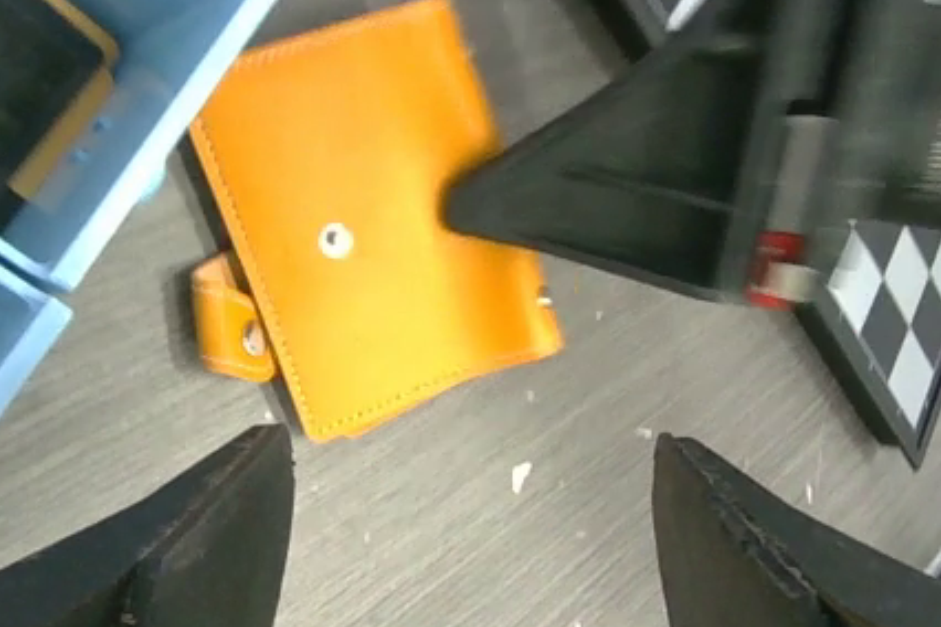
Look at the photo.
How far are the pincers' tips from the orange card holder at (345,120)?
~12.7cm
